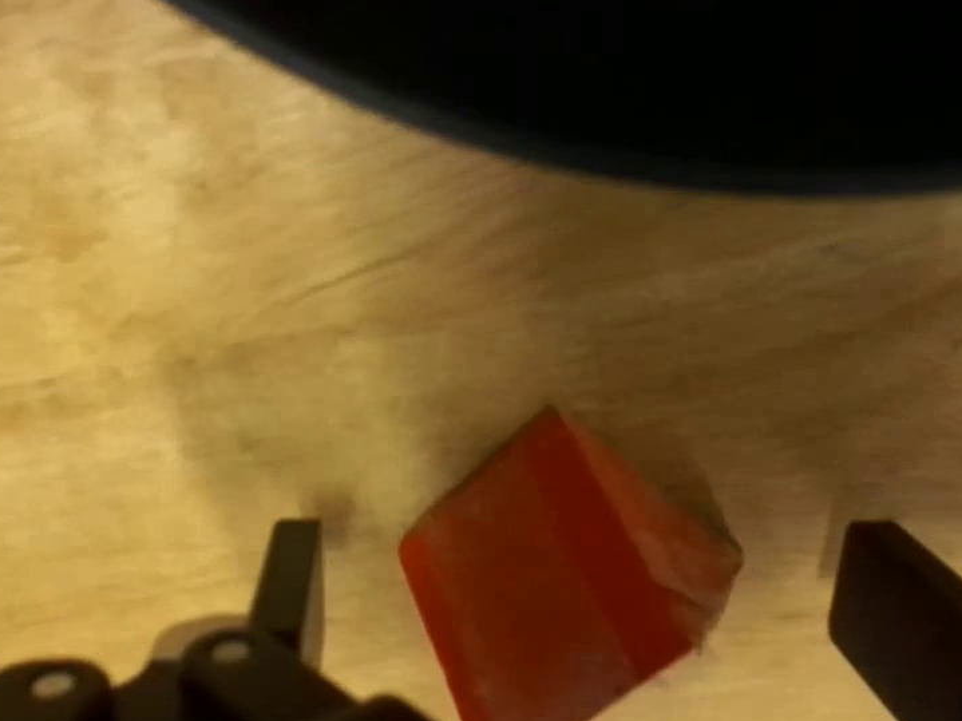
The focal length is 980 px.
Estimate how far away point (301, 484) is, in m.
0.168
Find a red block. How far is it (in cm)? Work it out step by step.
Pixel: (566, 575)
Opposite edges: (437, 653), (662, 499)
Size in the image = √((662 − 437)² + (653 − 499)²) = 273 px
Physical size ≈ 4.3 cm
Depth = focal length × physical size ÷ size in the image = 980 × 4.3 ÷ 273 = 15.4 cm
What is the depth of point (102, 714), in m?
0.105
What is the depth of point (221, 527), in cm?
17.5
